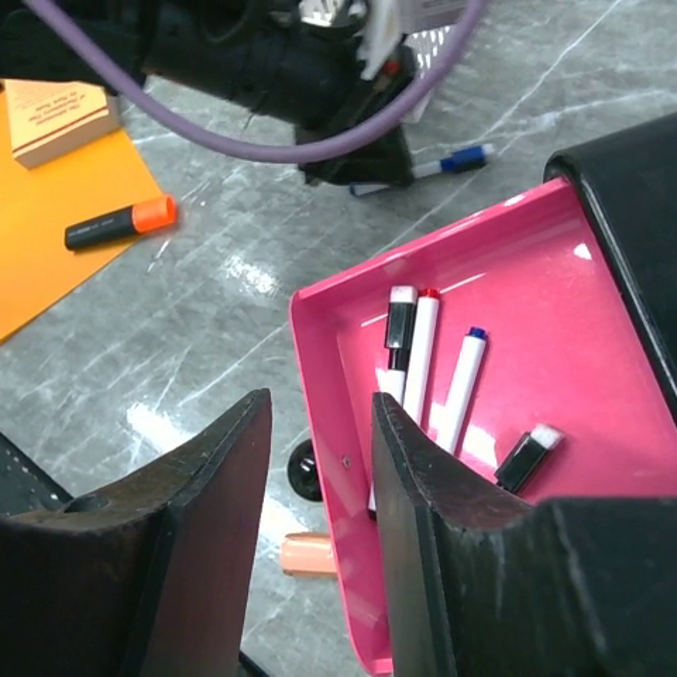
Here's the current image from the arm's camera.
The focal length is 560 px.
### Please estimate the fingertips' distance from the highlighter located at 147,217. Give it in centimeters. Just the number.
37.2

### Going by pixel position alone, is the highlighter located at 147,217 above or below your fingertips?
above

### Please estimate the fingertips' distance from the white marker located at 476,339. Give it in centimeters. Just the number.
12.2

